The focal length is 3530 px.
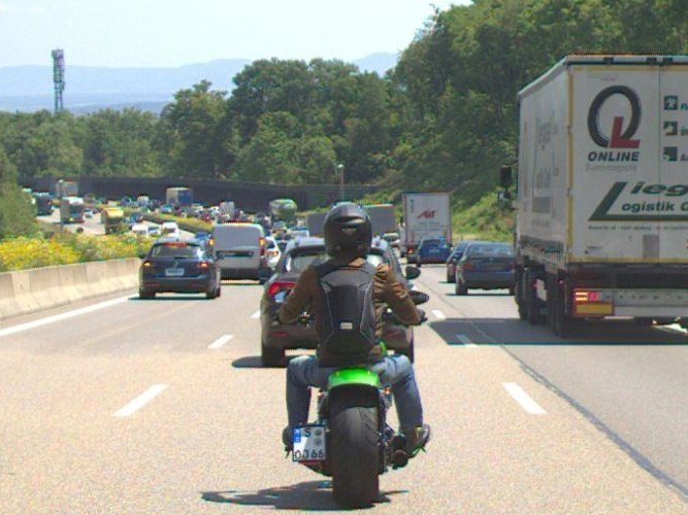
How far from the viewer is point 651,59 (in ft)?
158

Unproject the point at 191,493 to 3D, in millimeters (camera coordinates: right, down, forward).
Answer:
(-849, 1308, 19675)

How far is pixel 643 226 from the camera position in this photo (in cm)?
4828

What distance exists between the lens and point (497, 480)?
2068 cm

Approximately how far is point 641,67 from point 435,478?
27661 mm

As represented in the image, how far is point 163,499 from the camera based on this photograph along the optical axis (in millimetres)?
19498

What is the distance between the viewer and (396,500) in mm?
18446

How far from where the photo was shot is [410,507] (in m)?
18.7

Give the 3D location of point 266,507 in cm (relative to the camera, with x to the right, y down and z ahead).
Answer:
(-41, 132, 1882)

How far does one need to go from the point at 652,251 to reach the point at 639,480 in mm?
27784

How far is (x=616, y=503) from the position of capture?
19.3 meters

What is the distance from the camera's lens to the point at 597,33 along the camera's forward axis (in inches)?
1896

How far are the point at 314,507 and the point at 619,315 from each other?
2969 centimetres

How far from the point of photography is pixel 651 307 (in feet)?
158

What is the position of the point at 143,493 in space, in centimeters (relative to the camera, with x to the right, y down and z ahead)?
(-111, 131, 1961)
